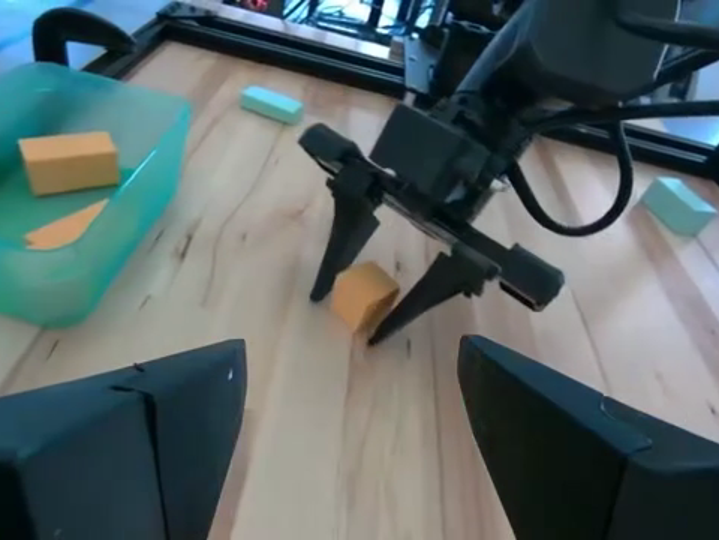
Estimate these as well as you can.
Sliding the tan block seen at (69,159) away from the small orange block seen at (366,291)? Push it right or left, as the camera sees it? left
Numbering the items starting from the image's right edge, which gets number 1, the small orange block seen at (366,291) or the tan block seen at (69,159)? the small orange block
